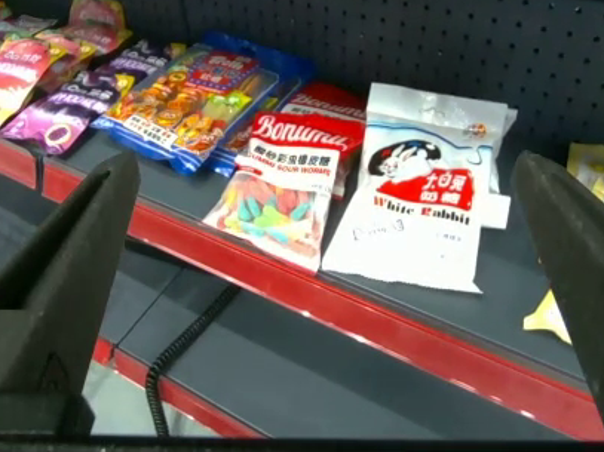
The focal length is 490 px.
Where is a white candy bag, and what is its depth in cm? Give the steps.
Pixel: (422, 185)
Endpoints: (358, 178), (508, 202)
Span in pixels = √((508 - 358)² + (202 - 178)²) = 152 px
Physical span ≈ 14.4 cm
Distance from the camera = focal length · physical span / span in pixels = 490 · 14.4 / 152 = 46.4 cm
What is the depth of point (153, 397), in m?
0.800
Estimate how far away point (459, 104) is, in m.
0.520
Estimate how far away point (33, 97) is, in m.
0.660
